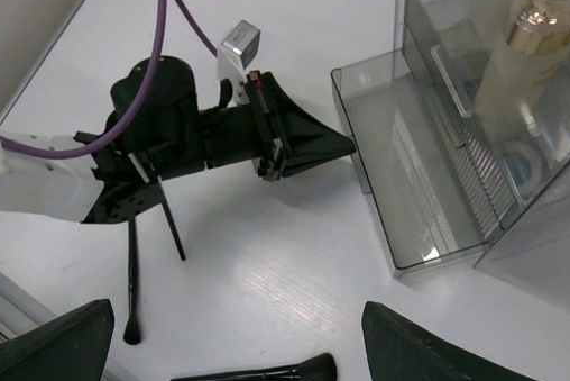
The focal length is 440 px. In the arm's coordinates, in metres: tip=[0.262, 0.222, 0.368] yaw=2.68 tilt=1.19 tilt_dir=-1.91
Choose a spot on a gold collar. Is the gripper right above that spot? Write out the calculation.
Gold collar: at (526, 41)
Going straight down, the gripper lands at: (340, 366)
Gap right in the picture: about 0.147 m
Gap up in the picture: about 0.180 m
Picture right, in the arm's axes = (cos(yaw), sin(yaw)) = (cos(2.68), sin(2.68)) = (-0.895, 0.445)
Picture up, in the arm's axes = (-sin(yaw), cos(yaw)) = (-0.445, -0.895)
Move = gap right * picture right + gap up * picture up = 0.147 * (-0.895, 0.445) + 0.180 * (-0.445, -0.895) = (-0.212, -0.096) m
New position = tip + move = (0.262, 0.222) + (-0.212, -0.096) = (0.050, 0.126) m
Distance to move = sqrt((-0.212)^2 + (-0.096)^2) = 0.233 m
Lined up (within 0.02 m)? 0.233 >= 0.02, so no
